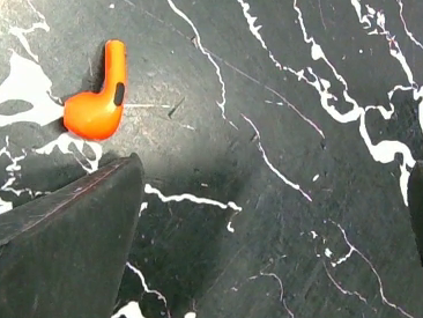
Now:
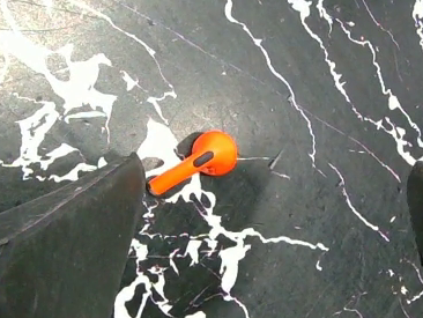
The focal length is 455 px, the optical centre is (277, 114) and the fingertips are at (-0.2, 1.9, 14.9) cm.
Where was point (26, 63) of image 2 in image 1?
out of view
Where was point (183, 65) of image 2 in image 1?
out of view
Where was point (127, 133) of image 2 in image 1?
out of view
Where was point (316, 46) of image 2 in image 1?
out of view
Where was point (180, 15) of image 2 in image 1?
out of view
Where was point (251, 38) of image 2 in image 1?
out of view
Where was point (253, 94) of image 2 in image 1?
[149, 32]
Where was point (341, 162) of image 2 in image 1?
[256, 114]
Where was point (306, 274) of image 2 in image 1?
[216, 236]
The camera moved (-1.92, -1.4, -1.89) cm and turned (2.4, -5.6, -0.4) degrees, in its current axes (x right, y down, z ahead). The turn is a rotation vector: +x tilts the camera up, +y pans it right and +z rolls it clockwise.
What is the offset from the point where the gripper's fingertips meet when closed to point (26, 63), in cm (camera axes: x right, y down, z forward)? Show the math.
In image 1: out of view, so can't triangulate
Depth ≈ 13.6 cm
Right of the camera = (x − centre x) × depth / focal length = (26 − 277) × 13.6 / 455 = -7.5 cm
Down from the camera = (y − centre y) × depth / focal length = (63 − 114) × 13.6 / 455 = -1.5 cm
From the fingertips = (right, down, depth) − fingertips = (-7.5, -1.5, 13.6) − (-0.2, 1.9, 14.9) = (-7.3, -3.4, -1.3) cm
Between the fingers? no
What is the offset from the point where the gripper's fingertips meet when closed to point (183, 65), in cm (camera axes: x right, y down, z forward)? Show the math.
In image 1: out of view, so can't triangulate
Depth ≈ 16.5 cm
Right of the camera = (x − centre x) × depth / focal length = (183 − 277) × 16.5 / 455 = -3.4 cm
Down from the camera = (y − centre y) × depth / focal length = (65 − 114) × 16.5 / 455 = -1.8 cm
From the fingertips = (right, down, depth) − fingertips = (-3.4, -1.8, 16.5) − (-0.2, 1.9, 14.9) = (-3.2, -3.7, 1.6) cm
Between the fingers? no
